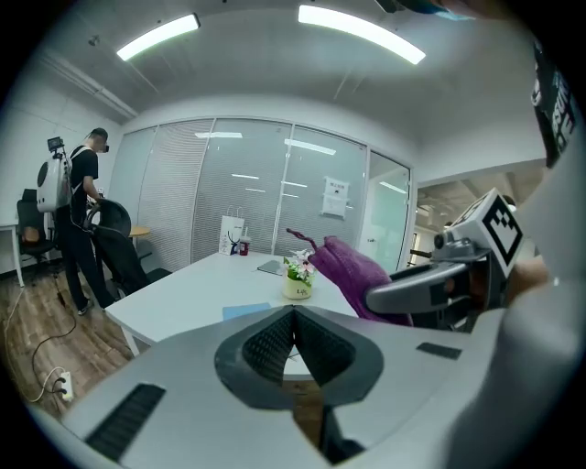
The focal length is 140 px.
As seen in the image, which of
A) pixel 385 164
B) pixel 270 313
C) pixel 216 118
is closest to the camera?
pixel 270 313

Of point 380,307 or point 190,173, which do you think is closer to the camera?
point 380,307

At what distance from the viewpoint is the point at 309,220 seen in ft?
5.528

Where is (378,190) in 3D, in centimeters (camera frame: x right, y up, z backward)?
(126.2, 66.5, -177.8)

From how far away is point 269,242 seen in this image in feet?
5.537

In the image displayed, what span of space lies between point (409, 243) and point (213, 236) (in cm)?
284.8

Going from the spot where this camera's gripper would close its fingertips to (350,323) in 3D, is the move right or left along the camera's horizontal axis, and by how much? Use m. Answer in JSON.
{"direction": "right", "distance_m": 0.025}

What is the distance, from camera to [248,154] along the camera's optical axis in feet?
5.112

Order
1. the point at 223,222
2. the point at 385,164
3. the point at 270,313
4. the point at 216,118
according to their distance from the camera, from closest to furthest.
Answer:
the point at 270,313 < the point at 223,222 < the point at 216,118 < the point at 385,164

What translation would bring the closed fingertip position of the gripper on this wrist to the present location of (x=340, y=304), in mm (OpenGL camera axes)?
(182, -218, -390)

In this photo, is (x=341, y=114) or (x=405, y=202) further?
(x=405, y=202)

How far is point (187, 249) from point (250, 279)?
1.605 m

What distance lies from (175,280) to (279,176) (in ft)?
4.973

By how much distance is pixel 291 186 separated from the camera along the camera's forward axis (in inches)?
64.20

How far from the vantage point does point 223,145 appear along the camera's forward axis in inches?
59.97

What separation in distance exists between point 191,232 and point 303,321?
6.688 ft

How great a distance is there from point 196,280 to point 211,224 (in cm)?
133.0

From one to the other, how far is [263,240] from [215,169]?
112.8 centimetres

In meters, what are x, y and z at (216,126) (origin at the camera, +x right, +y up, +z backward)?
(-1.054, 1.528, -1.482)

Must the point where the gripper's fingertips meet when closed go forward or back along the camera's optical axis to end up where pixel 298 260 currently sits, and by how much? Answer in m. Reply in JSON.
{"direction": "forward", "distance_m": 0.393}

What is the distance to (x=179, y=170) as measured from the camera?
151.9 cm

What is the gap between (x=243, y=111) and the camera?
148.3cm

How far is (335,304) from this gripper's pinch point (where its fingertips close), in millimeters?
475

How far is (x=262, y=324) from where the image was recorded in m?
0.075

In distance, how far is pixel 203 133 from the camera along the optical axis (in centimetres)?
148.1

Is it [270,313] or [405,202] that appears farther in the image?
[405,202]

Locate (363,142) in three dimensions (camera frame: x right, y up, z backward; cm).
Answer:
(100.0, 133.1, -160.9)
